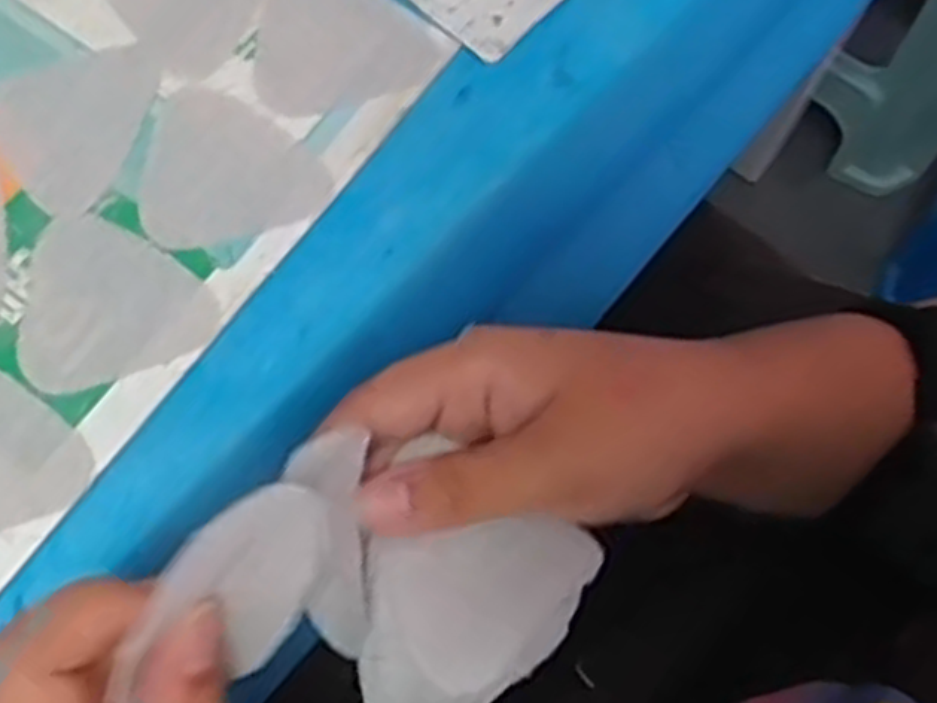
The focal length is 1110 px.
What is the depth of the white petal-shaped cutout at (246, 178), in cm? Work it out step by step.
Opposite edges: (140, 182), (331, 182)
Physical span: about 6.4 cm
Apparent span = 331 - 140 = 191 px
Depth = focal length * physical span / apparent span = 1110 * 6.4 / 191 = 37.2 cm
